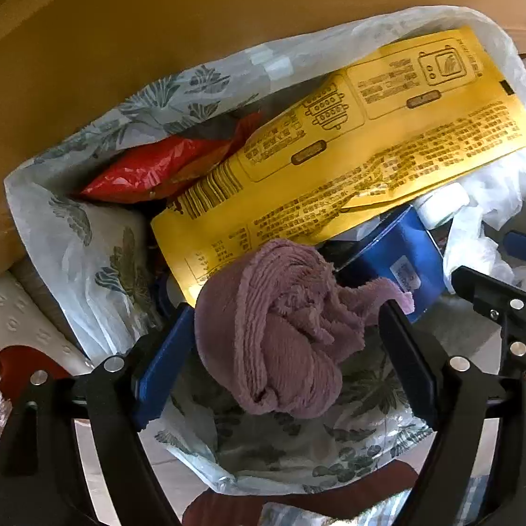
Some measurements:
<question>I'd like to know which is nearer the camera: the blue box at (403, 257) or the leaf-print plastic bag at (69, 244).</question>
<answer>The leaf-print plastic bag is closer to the camera.</answer>
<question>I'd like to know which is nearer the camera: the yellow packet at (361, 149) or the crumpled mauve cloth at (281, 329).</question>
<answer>The crumpled mauve cloth is closer to the camera.</answer>
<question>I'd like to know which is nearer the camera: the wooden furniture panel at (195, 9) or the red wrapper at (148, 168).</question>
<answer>The wooden furniture panel is closer to the camera.</answer>
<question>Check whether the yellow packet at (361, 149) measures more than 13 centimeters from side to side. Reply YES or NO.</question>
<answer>NO</answer>
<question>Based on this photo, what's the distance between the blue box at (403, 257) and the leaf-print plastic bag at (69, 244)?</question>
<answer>Looks like 15.7 centimeters.</answer>
